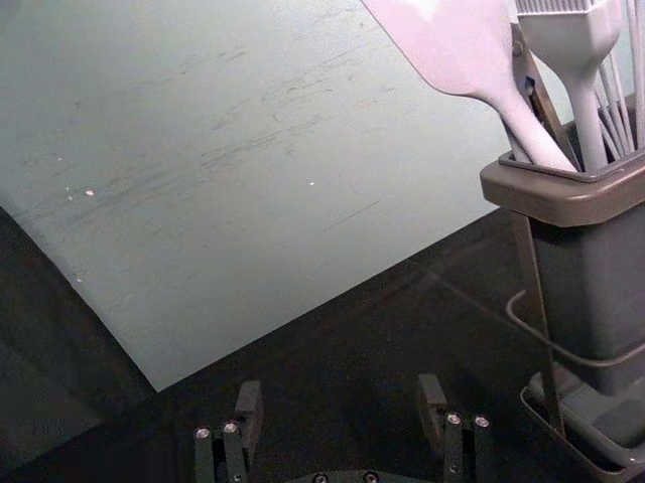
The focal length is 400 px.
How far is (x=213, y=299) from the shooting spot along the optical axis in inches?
29.48

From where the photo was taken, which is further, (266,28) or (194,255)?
(194,255)

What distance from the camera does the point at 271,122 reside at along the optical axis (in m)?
0.683

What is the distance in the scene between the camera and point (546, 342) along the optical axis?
0.281 metres

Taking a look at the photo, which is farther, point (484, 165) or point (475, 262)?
point (484, 165)

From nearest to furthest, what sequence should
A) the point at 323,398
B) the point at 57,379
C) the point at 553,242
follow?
the point at 553,242 → the point at 323,398 → the point at 57,379

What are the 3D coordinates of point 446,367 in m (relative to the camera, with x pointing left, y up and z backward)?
(-0.121, -0.131, -0.390)

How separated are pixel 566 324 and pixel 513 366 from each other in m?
0.135

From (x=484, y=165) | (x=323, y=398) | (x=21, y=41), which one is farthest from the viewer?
(x=484, y=165)

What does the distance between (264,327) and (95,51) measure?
55.2 centimetres

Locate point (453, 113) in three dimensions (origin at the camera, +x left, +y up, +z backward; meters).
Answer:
(-0.255, 0.243, -0.785)

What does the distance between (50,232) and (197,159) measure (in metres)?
0.258

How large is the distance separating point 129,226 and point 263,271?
0.812ft

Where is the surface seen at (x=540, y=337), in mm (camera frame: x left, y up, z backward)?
(-156, -74, -284)

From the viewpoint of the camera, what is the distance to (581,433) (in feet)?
1.020

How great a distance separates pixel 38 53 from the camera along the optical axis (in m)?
0.556

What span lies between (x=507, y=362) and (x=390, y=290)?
15.8cm

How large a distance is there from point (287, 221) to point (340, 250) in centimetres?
12.7

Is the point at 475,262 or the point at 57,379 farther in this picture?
the point at 57,379

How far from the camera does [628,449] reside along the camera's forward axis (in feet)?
0.956

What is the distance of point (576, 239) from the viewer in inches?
8.42

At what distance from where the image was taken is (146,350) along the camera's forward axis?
0.741 meters

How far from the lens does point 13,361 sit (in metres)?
0.578
